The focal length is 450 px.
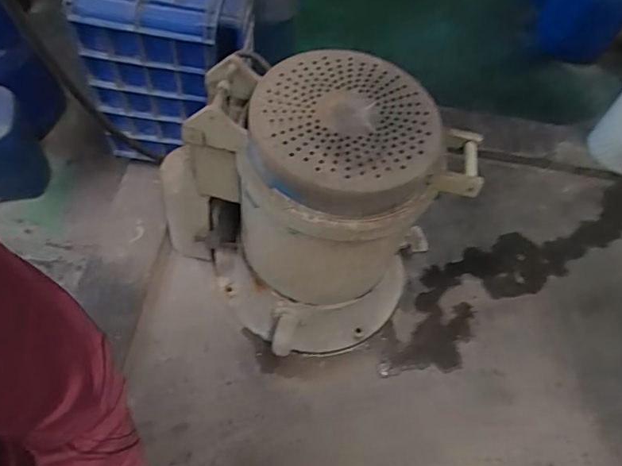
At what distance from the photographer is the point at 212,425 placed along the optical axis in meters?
1.26

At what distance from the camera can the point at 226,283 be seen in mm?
1435

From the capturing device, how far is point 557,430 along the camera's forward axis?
1343 mm

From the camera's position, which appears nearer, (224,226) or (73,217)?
(224,226)

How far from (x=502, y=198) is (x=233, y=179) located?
1.10 metres

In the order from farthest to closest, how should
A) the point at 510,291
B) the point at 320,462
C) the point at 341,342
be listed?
1. the point at 510,291
2. the point at 341,342
3. the point at 320,462

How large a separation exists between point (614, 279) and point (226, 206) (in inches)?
55.12

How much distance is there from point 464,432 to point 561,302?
23.52 inches

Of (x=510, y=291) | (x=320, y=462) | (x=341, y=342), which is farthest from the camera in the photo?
(x=510, y=291)

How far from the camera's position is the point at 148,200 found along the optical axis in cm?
155.0

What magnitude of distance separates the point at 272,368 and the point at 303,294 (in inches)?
11.30

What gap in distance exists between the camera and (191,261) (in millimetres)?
1448

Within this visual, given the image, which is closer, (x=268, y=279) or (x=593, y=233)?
(x=268, y=279)

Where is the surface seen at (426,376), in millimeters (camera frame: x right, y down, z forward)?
(360, 447, 1404)

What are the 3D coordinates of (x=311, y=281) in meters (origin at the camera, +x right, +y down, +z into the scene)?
(0.002, 0.126, 1.173)

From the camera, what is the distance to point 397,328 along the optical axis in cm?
144.5

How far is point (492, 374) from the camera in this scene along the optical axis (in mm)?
1429

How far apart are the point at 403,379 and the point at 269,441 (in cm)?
44.3

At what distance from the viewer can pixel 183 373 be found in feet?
4.35

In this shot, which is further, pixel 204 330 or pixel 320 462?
pixel 204 330

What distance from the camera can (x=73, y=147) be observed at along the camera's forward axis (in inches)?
69.63

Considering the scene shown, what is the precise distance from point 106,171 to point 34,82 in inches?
14.82

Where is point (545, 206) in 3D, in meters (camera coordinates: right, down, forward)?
(0.900, -0.103, 1.758)
